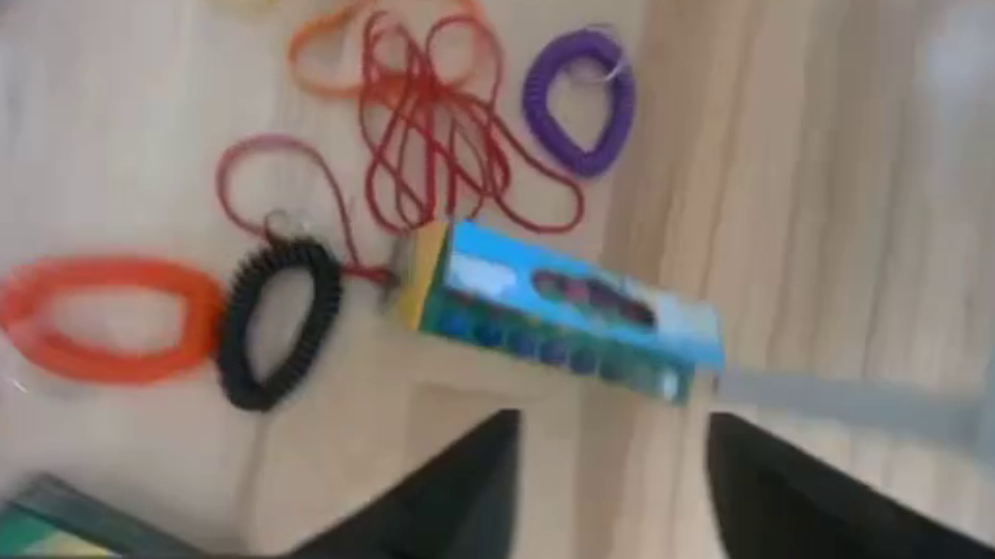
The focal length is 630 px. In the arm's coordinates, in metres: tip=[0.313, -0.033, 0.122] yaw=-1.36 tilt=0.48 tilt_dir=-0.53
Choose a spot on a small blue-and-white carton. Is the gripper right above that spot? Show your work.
Small blue-and-white carton: at (556, 308)
Spot straight below the gripper: (474, 372)
Error right in the picture ≈ -0.003 m
Error up in the picture ≈ 0.022 m
Picture right, in the arm's axes = (cos(yaw), sin(yaw)) = (cos(-1.36), sin(-1.36)) = (0.209, -0.978)
Picture up, in the arm's axes = (-sin(yaw), cos(yaw)) = (0.978, 0.209)
Move = error right × picture right + error up × picture up = -0.003 × (0.209, -0.978) + 0.022 × (0.978, 0.209) = (0.021, 0.008) m
Goal = tip + move = (0.313, -0.033) + (0.021, 0.008) = (0.334, -0.025) m
Length of the move = √(0.021² + 0.008²) = 0.022 m
Lined up (within 0.02 m)? 0.022 ≥ 0.02, so no
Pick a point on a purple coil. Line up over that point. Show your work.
Purple coil: at (585, 101)
Spot straight below the gripper: (474, 372)
Error right in the picture ≈ 0.044 m
Error up in the picture ≈ 0.108 m
Picture right, in the arm's axes = (cos(yaw), sin(yaw)) = (cos(-1.36), sin(-1.36)) = (0.209, -0.978)
Picture up, in the arm's axes = (-sin(yaw), cos(yaw)) = (0.978, 0.209)
Move = error right × picture right + error up × picture up = 0.044 × (0.209, -0.978) + 0.108 × (0.978, 0.209) = (0.115, -0.020) m
Goal = tip + move = (0.313, -0.033) + (0.115, -0.020) = (0.428, -0.053) m
Length of the move = √(0.115² + (-0.020)²) = 0.117 m
Lined up before moving (within 0.02 m)? 0.117 ≥ 0.02, so no
